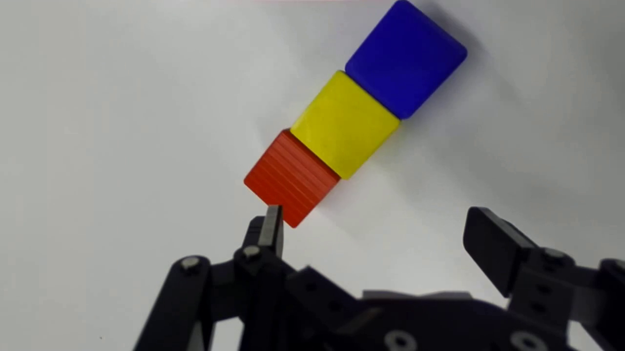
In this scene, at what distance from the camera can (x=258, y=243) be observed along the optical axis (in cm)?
12.2

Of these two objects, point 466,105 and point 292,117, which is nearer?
point 466,105

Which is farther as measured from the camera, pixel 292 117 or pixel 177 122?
pixel 177 122

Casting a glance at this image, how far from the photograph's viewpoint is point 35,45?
324mm

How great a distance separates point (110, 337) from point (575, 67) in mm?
497

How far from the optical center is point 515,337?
2.76 inches

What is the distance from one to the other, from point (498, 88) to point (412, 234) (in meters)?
0.118

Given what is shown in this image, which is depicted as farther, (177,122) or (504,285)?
(177,122)

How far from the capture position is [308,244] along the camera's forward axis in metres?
0.284

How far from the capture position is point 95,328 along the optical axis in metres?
0.387

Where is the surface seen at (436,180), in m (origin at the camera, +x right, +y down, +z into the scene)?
(0.094, 0.004, 0.243)

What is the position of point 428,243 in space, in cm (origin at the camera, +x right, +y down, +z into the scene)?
(9.2, 5.2, 25.5)

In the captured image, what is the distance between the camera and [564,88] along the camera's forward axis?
0.208 meters

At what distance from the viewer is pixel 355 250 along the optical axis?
27.3cm

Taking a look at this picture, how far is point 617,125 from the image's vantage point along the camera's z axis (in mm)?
205

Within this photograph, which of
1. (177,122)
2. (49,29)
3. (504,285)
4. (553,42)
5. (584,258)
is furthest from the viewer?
(49,29)

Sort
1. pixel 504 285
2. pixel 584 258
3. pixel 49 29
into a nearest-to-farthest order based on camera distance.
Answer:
pixel 504 285 → pixel 584 258 → pixel 49 29

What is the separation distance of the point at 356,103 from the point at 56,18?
0.303 metres

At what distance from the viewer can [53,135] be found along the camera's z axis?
341 millimetres

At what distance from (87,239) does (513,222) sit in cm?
40.2

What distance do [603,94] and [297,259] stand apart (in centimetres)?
24.1

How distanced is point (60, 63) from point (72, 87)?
25 millimetres

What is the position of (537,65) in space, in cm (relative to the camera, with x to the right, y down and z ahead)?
(14.4, -6.9, 21.0)
